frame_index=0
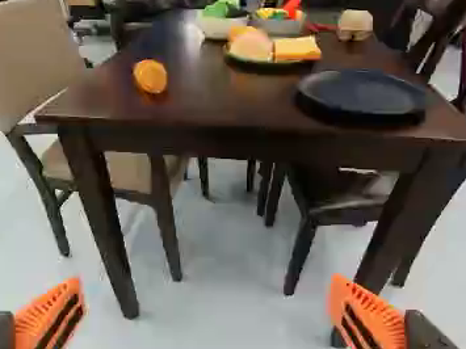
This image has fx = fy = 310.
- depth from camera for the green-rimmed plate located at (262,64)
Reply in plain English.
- Estimated at 852 mm.
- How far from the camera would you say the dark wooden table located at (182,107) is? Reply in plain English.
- Roughly 615 mm.
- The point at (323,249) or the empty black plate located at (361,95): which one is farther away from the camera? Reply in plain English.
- The point at (323,249).
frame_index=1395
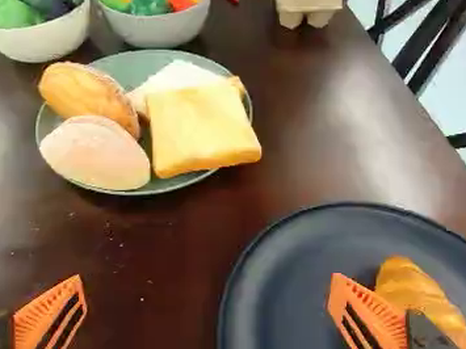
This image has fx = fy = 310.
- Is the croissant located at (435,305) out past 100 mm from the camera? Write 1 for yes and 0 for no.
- 1
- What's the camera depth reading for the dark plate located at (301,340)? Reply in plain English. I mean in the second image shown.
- Maybe 235 mm.
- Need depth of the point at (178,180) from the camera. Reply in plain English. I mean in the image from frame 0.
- Roughly 969 mm.
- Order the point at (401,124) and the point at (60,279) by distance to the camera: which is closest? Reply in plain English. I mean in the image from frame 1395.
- Looks like the point at (60,279).
